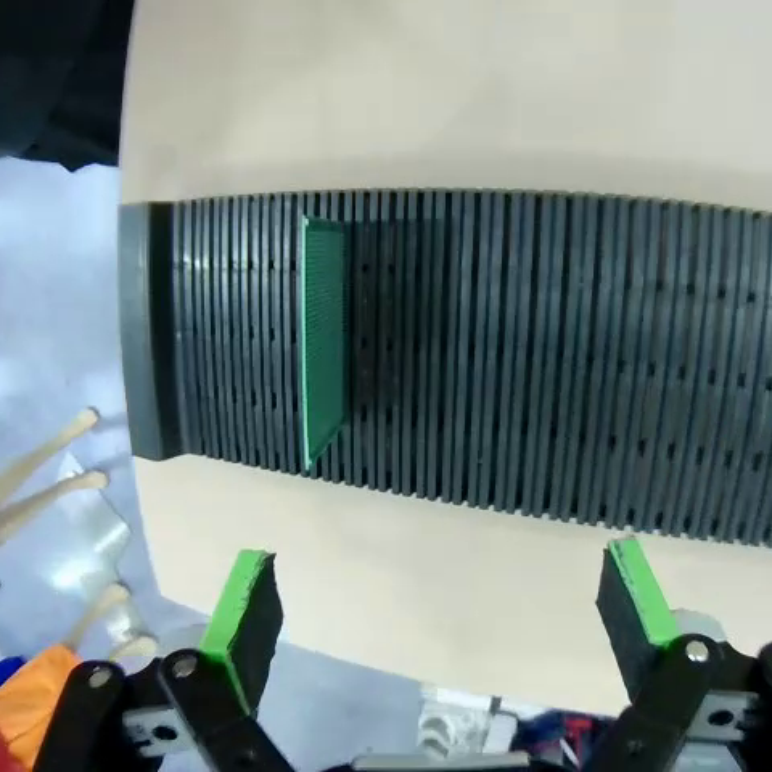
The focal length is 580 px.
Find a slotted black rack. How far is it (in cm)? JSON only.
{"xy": [695, 370], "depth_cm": 27.6}
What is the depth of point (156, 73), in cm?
35.5
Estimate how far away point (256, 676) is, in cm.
11.2
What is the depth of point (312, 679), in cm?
160.4
